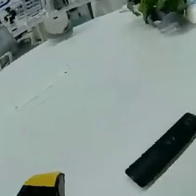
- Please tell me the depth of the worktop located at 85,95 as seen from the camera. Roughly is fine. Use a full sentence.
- The z-distance from the camera to the worktop located at 85,95 is 17 inches.
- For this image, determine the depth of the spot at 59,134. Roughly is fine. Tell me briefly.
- The spot at 59,134 sits 14 inches from the camera.
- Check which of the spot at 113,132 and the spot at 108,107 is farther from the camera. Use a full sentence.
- Between the spot at 113,132 and the spot at 108,107, the greater distance from the camera belongs to the spot at 108,107.
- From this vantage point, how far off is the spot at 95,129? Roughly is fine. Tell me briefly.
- The depth of the spot at 95,129 is 13 inches.
